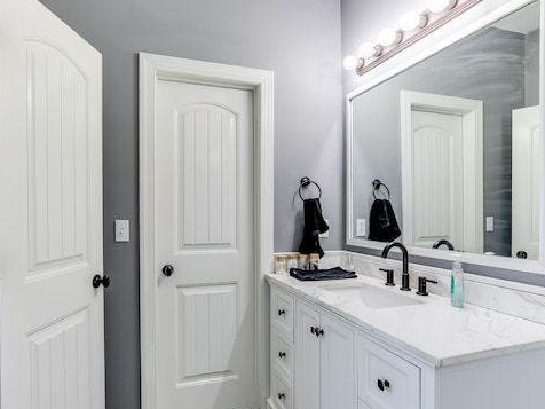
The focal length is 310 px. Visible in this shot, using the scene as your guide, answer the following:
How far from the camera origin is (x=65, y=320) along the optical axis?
4.06ft

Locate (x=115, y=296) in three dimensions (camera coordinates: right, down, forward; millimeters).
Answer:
(-848, 491, 1598)

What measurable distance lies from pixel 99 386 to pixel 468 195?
1914mm

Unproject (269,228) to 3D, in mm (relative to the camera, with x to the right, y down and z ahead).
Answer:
(-26, 146, 1918)

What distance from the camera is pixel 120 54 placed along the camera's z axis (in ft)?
5.24

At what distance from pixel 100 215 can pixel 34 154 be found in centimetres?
44

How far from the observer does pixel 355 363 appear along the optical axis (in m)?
1.19

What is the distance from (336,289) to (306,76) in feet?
4.37

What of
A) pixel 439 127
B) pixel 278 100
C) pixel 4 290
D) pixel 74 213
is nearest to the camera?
pixel 4 290

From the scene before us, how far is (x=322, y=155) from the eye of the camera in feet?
6.87

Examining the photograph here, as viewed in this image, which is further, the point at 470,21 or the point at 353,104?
the point at 353,104

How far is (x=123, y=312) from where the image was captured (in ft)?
5.30

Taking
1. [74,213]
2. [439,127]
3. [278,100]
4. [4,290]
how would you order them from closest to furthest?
[4,290]
[74,213]
[439,127]
[278,100]

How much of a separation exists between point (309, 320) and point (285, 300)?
0.26 metres

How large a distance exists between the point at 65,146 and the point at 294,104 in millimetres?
1336

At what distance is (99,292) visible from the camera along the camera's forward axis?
1.45 meters

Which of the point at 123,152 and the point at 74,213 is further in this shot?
the point at 123,152

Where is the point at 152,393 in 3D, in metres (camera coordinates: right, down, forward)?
(-0.66, 1.04, 1.66)

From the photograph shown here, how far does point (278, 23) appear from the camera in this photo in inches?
77.3

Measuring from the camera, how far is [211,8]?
179 cm

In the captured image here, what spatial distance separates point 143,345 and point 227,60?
1699 millimetres

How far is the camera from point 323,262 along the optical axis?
2072 mm

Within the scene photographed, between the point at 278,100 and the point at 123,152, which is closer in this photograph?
the point at 123,152
